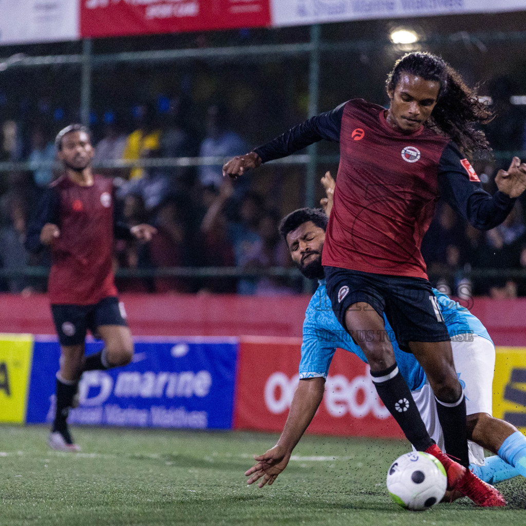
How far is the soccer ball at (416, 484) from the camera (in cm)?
850.0
